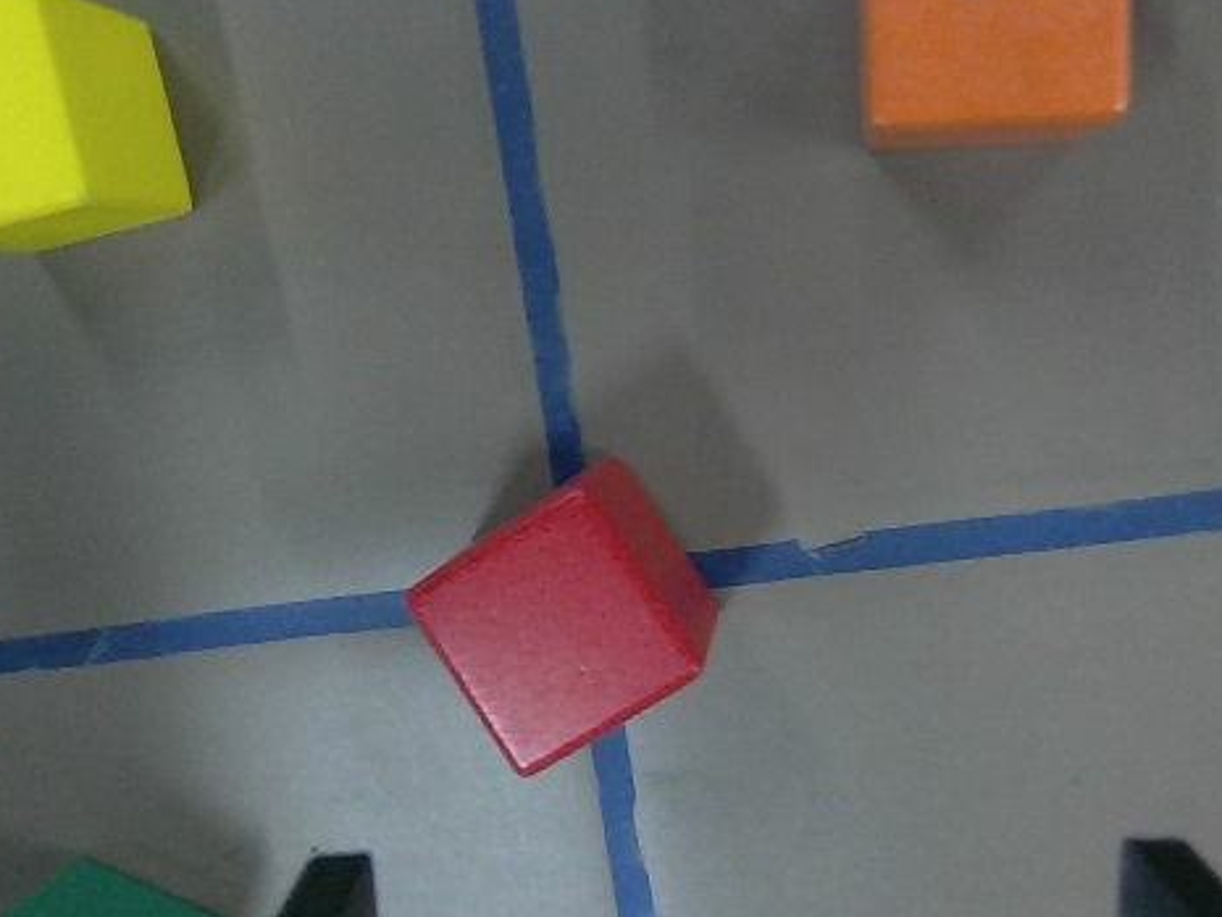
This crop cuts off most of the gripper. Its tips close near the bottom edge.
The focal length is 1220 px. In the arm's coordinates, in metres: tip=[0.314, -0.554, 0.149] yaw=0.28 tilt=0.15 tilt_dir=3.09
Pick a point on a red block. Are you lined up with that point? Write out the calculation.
Red block: at (571, 618)
Going straight down, the gripper lands at: (783, 626)
Offset right in the picture ≈ -0.043 m
Offset up in the picture ≈ 0.012 m
Picture right, in the arm's axes = (cos(yaw), sin(yaw)) = (cos(0.28), sin(0.28)) = (0.961, 0.276)
Picture up, in the arm's axes = (-sin(yaw), cos(yaw)) = (-0.276, 0.961)
Move = offset right × picture right + offset up × picture up = -0.043 × (0.961, 0.276) + 0.012 × (-0.276, 0.961) = (-0.045, 0.000) m
New position = tip + move = (0.314, -0.554) + (-0.045, 0.000) = (0.269, -0.554) m
Length of the move = √((-0.045)² + 0.000²) = 0.045 m
Lined up (within 0.02 m)? 0.045 ≥ 0.02, so no
